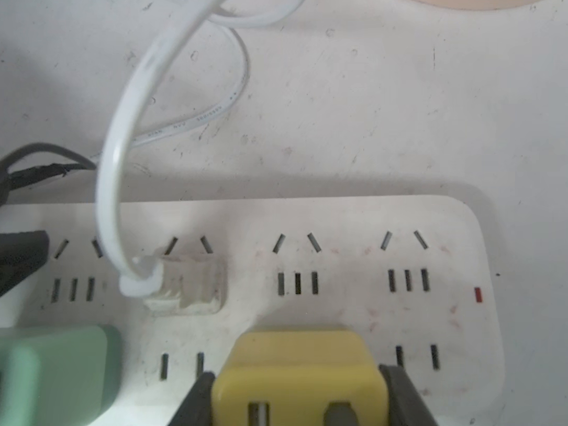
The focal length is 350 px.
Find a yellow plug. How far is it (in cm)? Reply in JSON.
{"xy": [287, 373], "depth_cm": 8.2}
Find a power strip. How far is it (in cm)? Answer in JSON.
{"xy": [378, 266], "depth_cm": 13.7}
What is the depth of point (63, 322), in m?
0.135
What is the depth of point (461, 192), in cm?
17.0
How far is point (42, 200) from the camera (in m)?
0.168
